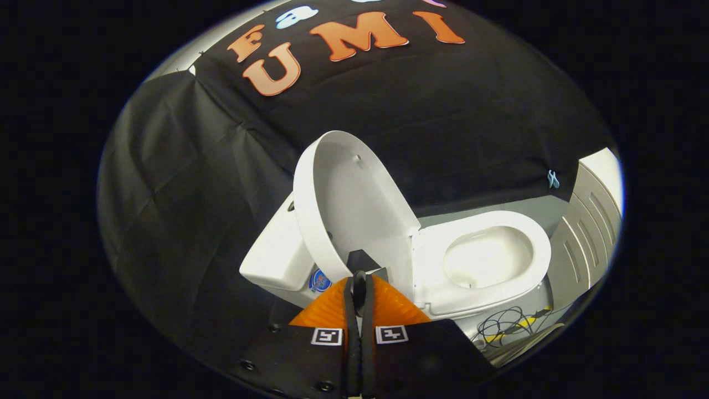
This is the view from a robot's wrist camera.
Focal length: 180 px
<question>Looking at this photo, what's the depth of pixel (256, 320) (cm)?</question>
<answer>Around 77.8 cm.</answer>
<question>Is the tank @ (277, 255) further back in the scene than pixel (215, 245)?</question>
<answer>No</answer>
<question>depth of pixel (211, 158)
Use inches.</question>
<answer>About 27.3 in from the camera.</answer>
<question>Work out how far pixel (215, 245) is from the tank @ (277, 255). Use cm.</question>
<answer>It's about 78.3 cm.</answer>
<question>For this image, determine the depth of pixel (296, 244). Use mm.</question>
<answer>Roughly 254 mm from the viewpoint.</answer>
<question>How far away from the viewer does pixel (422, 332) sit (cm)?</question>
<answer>Roughly 6.1 cm from the viewpoint.</answer>
